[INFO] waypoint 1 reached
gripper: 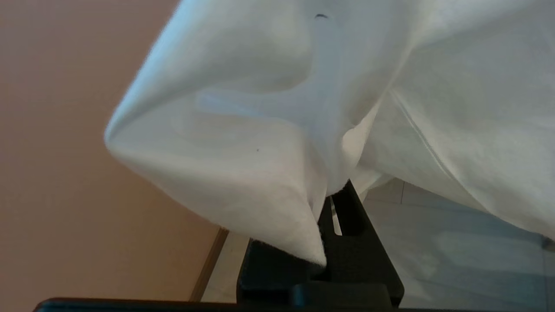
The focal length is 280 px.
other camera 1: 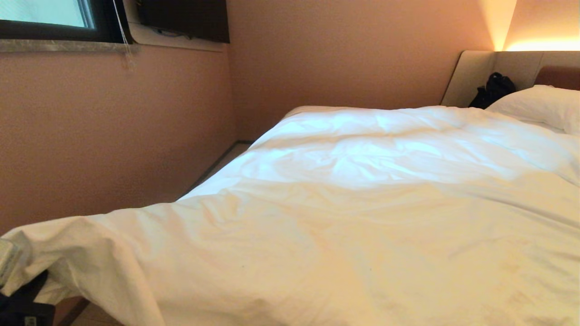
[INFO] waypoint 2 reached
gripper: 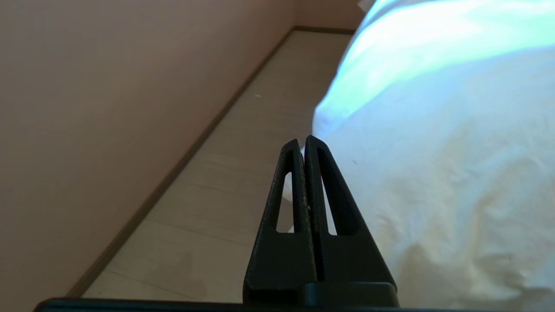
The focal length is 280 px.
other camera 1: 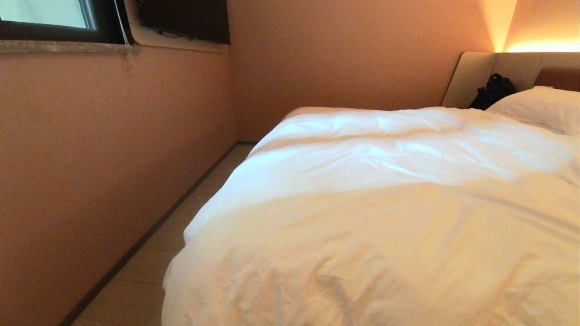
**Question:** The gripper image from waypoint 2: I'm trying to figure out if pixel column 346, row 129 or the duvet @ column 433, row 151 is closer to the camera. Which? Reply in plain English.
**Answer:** The duvet @ column 433, row 151 is nearer the lens.

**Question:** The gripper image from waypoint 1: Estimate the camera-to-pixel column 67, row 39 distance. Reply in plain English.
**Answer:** I'd estimate 562 mm.

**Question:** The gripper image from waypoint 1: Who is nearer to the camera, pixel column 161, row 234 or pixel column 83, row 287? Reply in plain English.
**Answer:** Pixel column 83, row 287, it seems.

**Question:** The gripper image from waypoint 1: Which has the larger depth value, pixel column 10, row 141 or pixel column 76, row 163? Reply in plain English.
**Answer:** My answer is pixel column 76, row 163.

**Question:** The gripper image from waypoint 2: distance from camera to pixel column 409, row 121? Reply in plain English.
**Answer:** Approximately 394 mm.

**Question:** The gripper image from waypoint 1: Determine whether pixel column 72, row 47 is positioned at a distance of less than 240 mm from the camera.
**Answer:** No.

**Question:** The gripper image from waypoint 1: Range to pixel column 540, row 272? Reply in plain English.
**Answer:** About 612 mm from the camera.

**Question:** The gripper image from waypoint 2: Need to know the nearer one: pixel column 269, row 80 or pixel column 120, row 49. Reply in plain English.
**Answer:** Pixel column 120, row 49, it seems.

